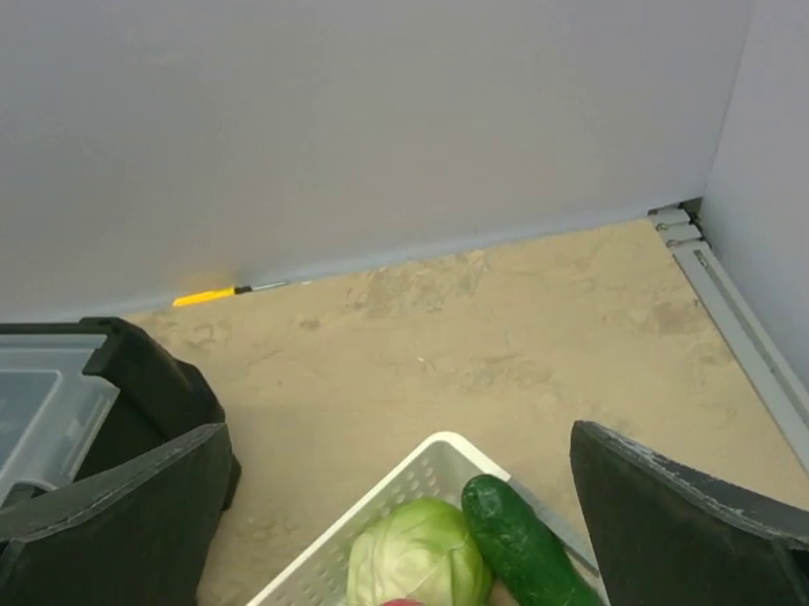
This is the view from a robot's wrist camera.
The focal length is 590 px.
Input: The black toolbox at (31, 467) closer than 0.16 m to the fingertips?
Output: No.
